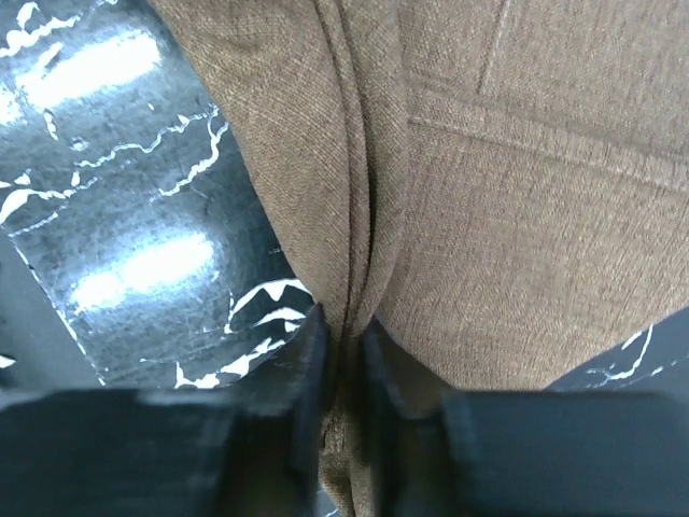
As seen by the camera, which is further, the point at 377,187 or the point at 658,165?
the point at 658,165

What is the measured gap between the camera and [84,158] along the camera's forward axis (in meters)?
0.125

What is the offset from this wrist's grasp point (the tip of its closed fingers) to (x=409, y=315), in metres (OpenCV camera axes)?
(0.024, 0.000, 0.006)

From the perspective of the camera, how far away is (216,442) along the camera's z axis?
0.120 feet

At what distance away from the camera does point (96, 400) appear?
0.113 ft

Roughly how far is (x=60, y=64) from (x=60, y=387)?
0.103 metres

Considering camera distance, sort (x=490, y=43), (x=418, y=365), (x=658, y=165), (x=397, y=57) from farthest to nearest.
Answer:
(x=658, y=165) > (x=490, y=43) > (x=397, y=57) > (x=418, y=365)

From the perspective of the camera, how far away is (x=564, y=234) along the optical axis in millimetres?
161

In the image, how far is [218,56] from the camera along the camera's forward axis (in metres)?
0.114

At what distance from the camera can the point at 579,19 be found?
5.66 inches

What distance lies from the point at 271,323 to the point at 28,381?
8.3 cm

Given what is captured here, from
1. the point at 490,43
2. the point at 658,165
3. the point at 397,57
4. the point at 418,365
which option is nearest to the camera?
the point at 418,365

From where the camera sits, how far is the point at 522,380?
0.562 ft

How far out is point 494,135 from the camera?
0.148m

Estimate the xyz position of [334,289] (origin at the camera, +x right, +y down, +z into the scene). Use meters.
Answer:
(-0.004, 0.008, 0.126)

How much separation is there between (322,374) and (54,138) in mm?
104

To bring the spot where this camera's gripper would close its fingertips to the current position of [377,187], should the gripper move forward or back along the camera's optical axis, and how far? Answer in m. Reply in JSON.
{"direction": "back", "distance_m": 0.024}

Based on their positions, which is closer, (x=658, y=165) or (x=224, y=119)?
(x=224, y=119)

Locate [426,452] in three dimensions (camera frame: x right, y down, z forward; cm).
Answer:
(0.9, 2.1, 4.6)

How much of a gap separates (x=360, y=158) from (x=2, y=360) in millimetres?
132

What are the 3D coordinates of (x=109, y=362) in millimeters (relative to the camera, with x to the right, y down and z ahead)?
(-81, 34, 141)

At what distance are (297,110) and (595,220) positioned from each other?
12.2cm

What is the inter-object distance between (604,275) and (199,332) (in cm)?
15.8

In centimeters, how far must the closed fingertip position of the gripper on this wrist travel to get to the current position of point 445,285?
3.9

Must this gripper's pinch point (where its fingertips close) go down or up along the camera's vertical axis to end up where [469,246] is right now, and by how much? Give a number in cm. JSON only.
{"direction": "up", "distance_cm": 2.6}

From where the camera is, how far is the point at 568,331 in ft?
0.562
